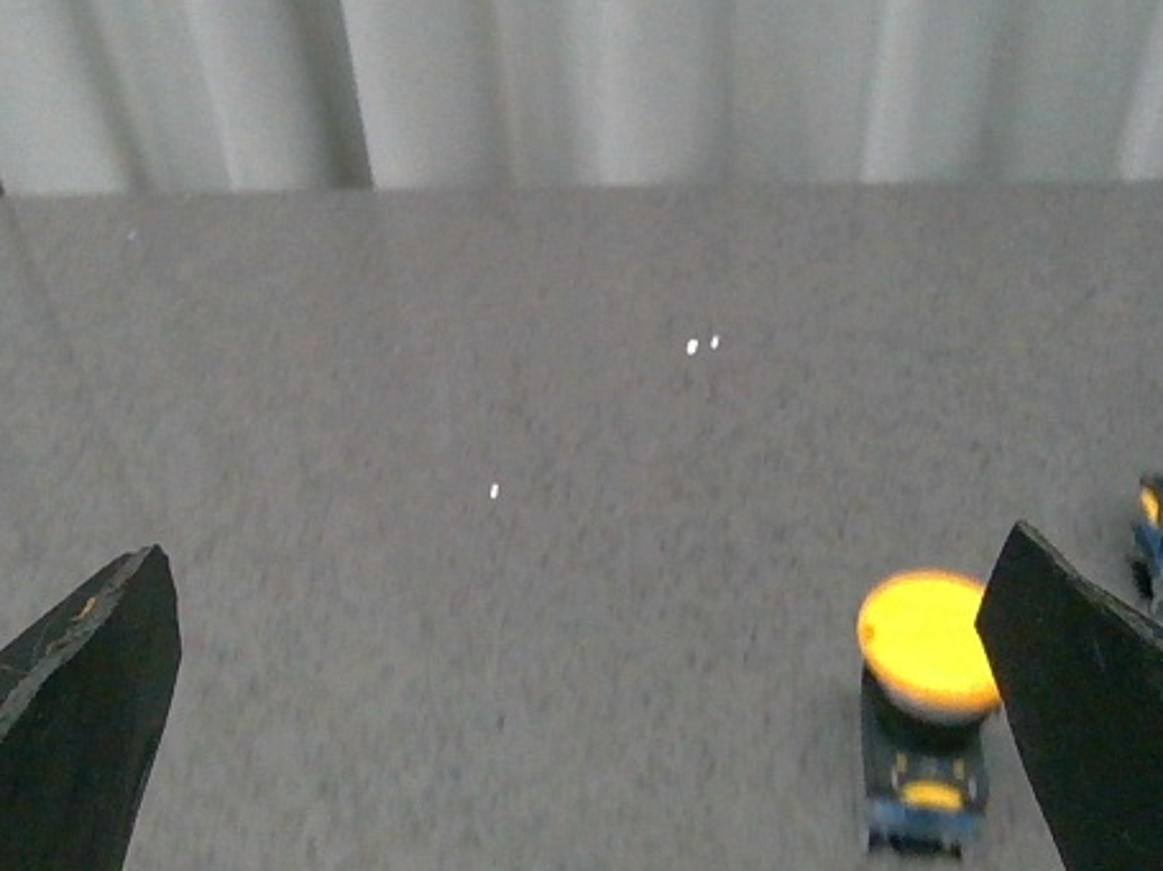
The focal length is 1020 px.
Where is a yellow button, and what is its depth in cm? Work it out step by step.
Location: (916, 621)
Opposite edges: (914, 574), (935, 721)
Apparent size = sqrt((935 - 914)^2 + (721 - 574)^2) = 148 px
Physical size ≈ 3.7 cm
Distance from the camera = focal length * physical size / apparent size = 1020 * 3.7 / 148 = 25.5 cm
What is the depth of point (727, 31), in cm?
59.8
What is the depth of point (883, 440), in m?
0.412
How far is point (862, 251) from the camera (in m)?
0.542
